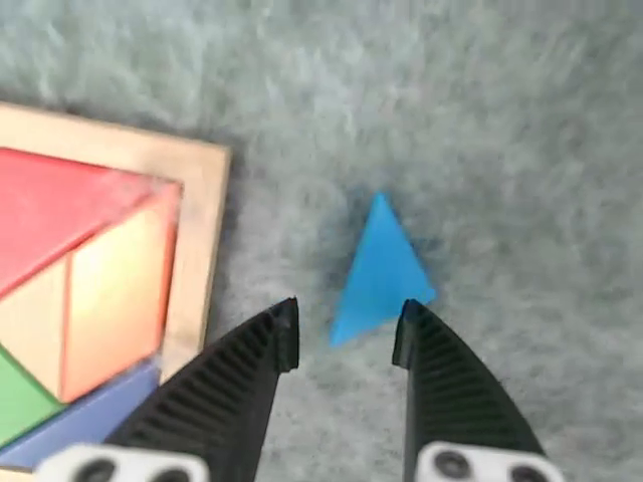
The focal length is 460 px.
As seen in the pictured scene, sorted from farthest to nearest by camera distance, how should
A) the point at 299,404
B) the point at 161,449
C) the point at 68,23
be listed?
the point at 299,404 → the point at 68,23 → the point at 161,449

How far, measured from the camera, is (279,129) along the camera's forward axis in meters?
0.12

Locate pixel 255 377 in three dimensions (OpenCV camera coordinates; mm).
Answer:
(-13, 30, 97)

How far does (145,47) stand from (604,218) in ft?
0.43

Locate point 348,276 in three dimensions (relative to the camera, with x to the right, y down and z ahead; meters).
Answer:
(0.009, 0.012, 0.132)

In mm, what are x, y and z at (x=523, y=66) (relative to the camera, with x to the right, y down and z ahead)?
(52, -43, 116)

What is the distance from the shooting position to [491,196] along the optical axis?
0.13m

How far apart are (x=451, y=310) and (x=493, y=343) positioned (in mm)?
18

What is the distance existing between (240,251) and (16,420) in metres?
0.08

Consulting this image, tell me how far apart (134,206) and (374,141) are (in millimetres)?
64

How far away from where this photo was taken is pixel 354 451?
0.501 ft

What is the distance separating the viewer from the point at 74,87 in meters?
0.12

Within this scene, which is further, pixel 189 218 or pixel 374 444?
pixel 374 444

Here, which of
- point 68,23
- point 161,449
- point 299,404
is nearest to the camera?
point 161,449

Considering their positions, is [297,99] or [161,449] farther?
[297,99]

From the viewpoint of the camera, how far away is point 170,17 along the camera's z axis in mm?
112

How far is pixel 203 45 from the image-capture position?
11.4cm

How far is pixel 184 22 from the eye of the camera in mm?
112

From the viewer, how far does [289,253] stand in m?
0.13

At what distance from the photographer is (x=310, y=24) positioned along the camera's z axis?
11.3cm

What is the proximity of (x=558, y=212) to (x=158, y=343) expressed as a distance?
0.385 ft

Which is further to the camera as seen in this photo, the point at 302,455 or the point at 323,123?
the point at 302,455

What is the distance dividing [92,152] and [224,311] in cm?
5.7
